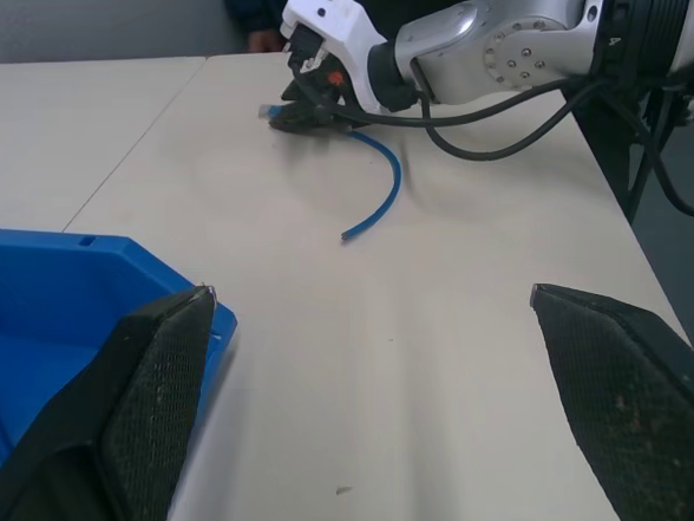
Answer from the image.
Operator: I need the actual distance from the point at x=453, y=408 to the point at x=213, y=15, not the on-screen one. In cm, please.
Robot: ~87.3 cm.
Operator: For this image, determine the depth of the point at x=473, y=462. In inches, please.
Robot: ~8.5 in.
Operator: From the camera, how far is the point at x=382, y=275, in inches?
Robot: ~12.0 in.
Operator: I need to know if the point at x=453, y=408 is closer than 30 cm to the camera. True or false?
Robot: True.
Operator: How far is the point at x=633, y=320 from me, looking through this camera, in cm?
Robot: ~7.4 cm.
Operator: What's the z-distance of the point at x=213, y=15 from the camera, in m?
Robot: ~0.857 m.
